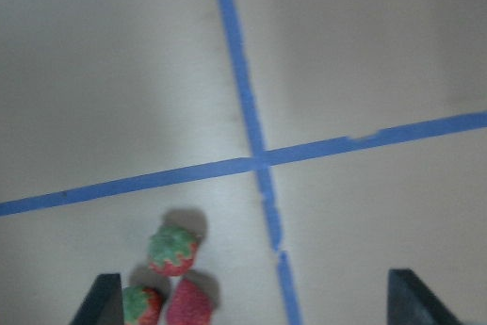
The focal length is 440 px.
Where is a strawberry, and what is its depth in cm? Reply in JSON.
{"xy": [189, 309], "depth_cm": 28.1}
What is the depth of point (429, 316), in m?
0.116
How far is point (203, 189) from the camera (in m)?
0.282
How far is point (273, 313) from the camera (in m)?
0.295
